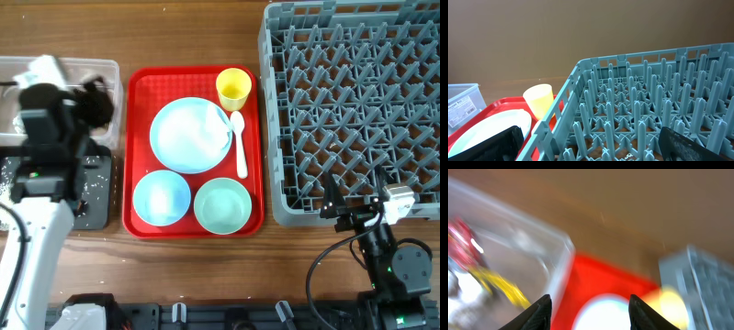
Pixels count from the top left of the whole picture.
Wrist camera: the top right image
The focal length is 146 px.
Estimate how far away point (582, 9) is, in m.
0.551
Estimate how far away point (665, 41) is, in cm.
55.2
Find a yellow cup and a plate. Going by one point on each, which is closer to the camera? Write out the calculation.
Yellow cup: at (539, 100), depth ≈ 35.8 cm
Plate: at (492, 130), depth ≈ 39.5 cm
Depths: 35.8 < 39.5
Closer to the camera: yellow cup
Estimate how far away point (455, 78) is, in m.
0.830
